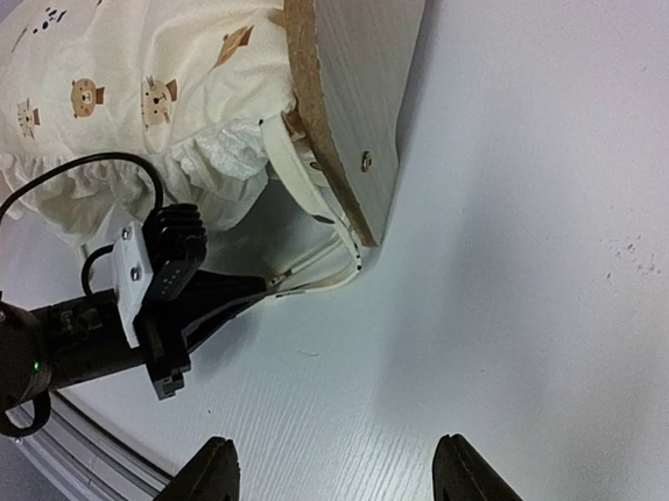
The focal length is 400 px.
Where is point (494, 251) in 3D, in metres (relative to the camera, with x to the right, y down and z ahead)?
(0.122, 0.000, 0.288)

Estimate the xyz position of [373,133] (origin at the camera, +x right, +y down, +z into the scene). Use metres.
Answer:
(0.023, -0.069, 0.228)

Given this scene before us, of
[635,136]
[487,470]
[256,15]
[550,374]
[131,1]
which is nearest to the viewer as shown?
[487,470]

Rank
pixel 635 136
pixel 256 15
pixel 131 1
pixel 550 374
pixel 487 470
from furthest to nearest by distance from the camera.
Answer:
pixel 635 136, pixel 550 374, pixel 131 1, pixel 256 15, pixel 487 470

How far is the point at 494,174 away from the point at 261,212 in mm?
200

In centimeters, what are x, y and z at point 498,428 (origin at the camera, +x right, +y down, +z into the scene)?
(11.5, 12.6, 24.8)

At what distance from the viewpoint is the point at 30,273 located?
402 millimetres

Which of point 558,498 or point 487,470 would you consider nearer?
point 487,470

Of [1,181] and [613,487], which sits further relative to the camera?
[1,181]

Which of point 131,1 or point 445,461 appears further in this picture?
point 131,1

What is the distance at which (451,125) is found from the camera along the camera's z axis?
0.33m

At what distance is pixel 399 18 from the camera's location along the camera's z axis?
24.3 cm

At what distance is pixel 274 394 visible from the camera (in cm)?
29.3

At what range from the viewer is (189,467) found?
76 millimetres

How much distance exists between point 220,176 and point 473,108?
23.6cm

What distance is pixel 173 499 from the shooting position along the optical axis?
6.4 centimetres

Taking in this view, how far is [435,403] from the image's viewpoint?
26.5 cm

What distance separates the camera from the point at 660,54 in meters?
0.30

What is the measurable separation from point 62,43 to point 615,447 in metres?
0.50

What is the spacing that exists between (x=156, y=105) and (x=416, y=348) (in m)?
0.23

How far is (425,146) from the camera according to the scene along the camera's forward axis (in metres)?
0.33

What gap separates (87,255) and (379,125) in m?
0.34

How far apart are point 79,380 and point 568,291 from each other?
34.7cm
